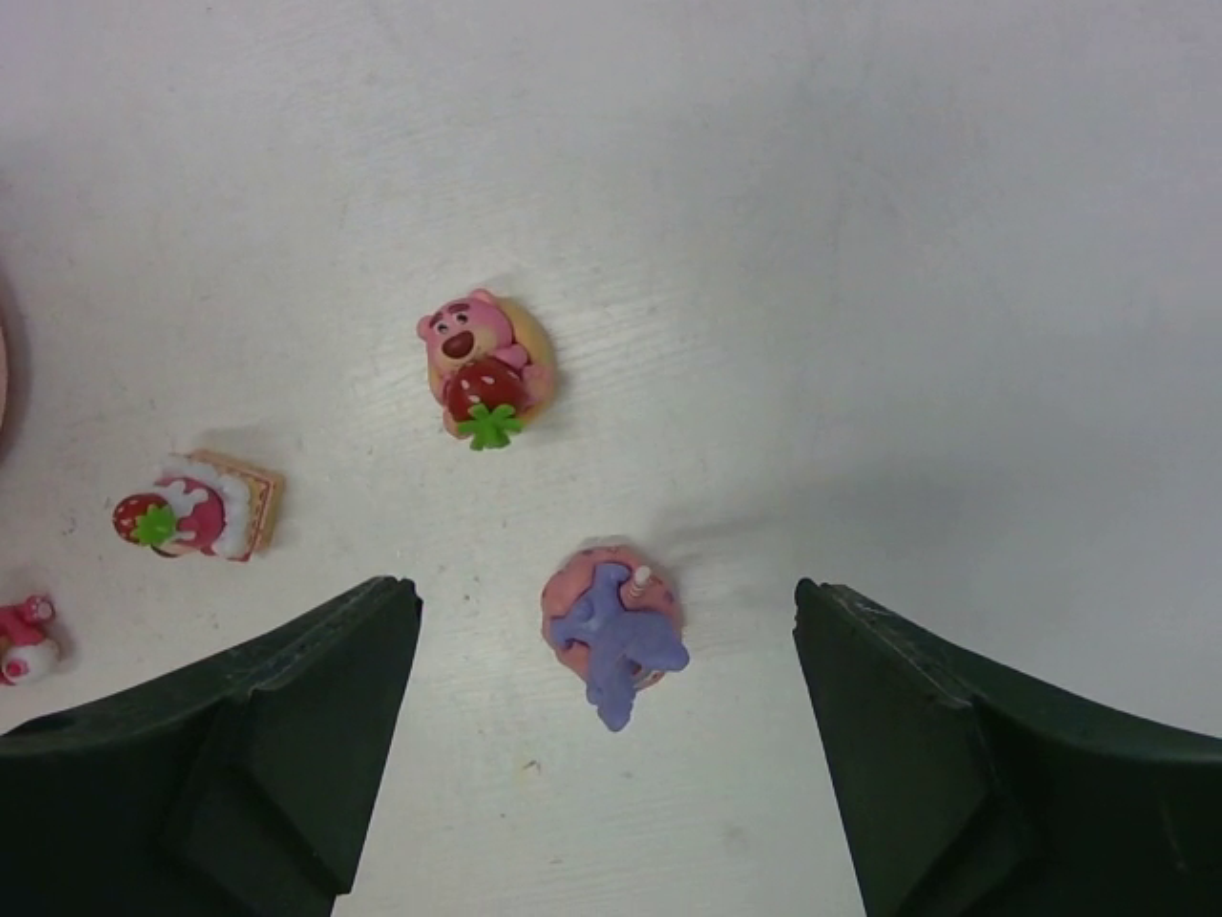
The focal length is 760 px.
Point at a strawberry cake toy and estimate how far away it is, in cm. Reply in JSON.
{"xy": [489, 352], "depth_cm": 30.2}
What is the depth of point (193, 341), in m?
0.359
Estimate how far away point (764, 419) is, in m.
0.324
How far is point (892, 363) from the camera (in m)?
0.314
